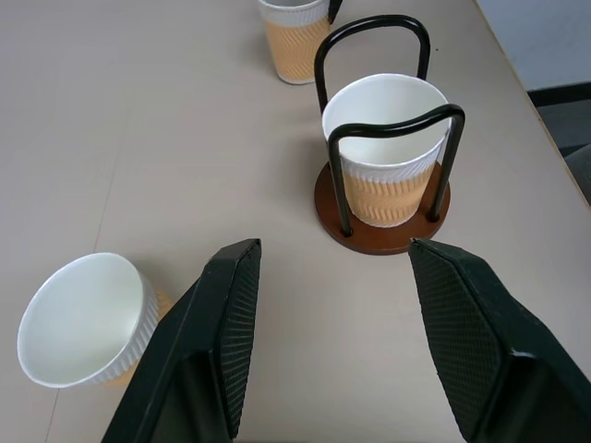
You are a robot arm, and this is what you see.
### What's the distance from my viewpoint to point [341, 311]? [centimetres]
About 26 cm

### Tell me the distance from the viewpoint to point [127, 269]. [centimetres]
About 22 cm

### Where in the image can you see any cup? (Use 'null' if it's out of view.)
[88, 319]

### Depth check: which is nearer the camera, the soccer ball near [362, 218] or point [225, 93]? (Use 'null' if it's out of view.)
null

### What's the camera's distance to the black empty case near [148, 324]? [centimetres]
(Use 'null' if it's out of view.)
null

